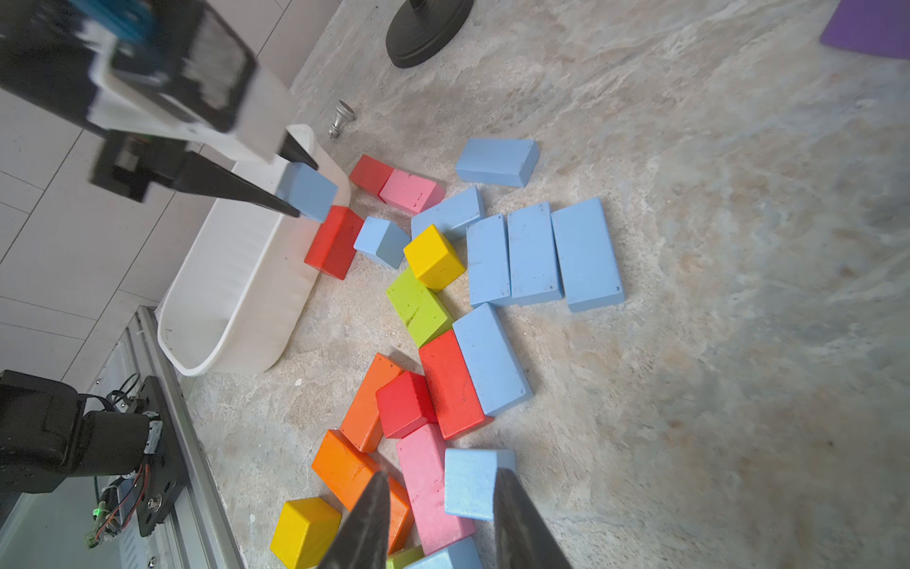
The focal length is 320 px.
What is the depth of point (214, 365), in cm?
27.4
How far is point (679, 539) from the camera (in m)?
0.140
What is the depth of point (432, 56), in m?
0.369
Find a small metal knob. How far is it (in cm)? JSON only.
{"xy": [346, 115], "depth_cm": 40.5}
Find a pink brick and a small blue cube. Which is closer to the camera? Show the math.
Pink brick: at (412, 192), depth ≈ 28.5 cm
Small blue cube: at (472, 465), depth ≈ 16.8 cm
Compare the depths: 16.8 < 28.5
Answer: small blue cube
